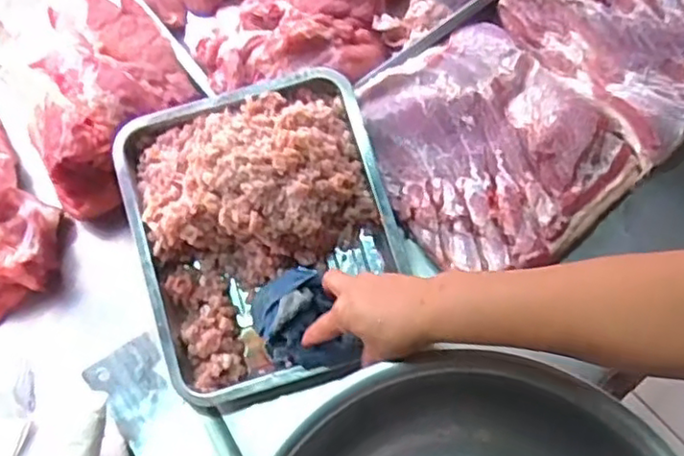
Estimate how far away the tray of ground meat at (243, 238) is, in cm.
66.2
